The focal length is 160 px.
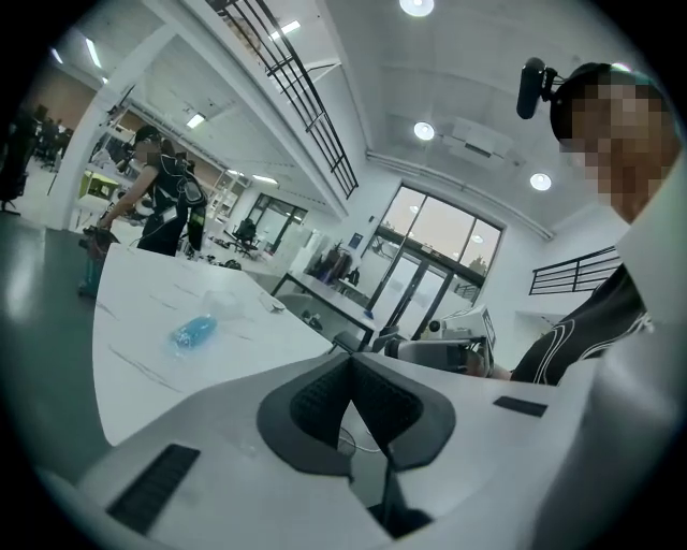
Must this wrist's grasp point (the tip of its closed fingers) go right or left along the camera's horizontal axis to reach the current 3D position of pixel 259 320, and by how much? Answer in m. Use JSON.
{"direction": "left", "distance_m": 0.314}

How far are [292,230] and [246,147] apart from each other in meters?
2.626

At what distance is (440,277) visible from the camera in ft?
13.410

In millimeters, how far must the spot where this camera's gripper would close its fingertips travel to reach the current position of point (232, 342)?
415

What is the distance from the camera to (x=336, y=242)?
4589mm

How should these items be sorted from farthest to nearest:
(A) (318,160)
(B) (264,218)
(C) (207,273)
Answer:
1. (B) (264,218)
2. (A) (318,160)
3. (C) (207,273)

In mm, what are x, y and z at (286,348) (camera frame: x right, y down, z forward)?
(-188, 229, 460)

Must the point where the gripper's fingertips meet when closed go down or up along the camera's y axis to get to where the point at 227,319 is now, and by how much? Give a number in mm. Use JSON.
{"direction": "down", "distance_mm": 82}

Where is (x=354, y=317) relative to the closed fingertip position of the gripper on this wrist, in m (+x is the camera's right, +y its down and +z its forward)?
(0.056, 0.302, 1.209)

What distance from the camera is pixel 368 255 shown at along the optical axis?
4731 mm

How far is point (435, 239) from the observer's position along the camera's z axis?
4258 mm

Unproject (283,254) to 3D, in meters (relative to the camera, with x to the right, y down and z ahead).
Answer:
(-1.922, -0.626, 4.747)

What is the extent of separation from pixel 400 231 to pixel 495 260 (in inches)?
111.49

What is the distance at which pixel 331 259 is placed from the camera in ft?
13.932

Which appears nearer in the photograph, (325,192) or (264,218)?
(325,192)

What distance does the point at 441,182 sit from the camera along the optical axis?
13.109ft

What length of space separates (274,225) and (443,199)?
5660mm

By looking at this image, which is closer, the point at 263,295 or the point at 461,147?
the point at 263,295

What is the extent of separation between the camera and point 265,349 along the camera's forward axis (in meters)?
0.408

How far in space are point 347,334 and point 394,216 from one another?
4.099 metres

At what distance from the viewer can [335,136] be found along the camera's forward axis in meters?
3.070

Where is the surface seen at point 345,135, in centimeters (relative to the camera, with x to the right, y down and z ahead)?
(-4.9, -346.4, 333.4)

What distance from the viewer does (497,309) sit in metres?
3.268

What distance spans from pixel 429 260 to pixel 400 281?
101.8cm

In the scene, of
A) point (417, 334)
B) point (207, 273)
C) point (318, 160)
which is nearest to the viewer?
point (207, 273)

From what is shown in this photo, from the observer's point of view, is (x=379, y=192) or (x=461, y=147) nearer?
(x=461, y=147)

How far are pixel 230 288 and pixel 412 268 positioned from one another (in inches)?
173.64
